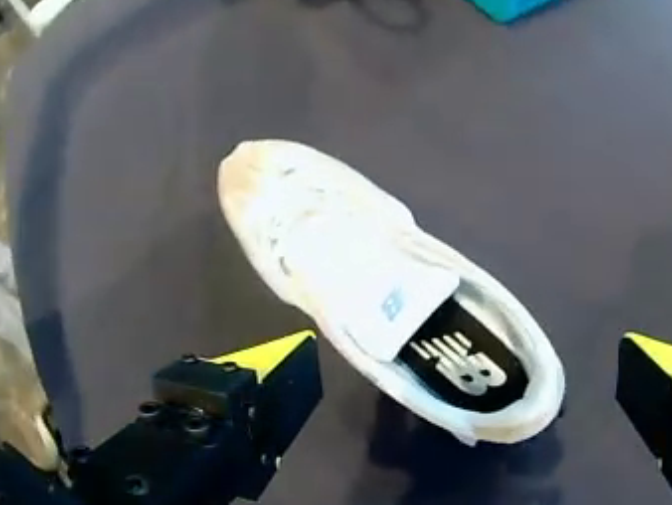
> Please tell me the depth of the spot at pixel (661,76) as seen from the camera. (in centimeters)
30.1
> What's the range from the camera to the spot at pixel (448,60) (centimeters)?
35.9
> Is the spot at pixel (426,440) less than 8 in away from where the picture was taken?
Nope
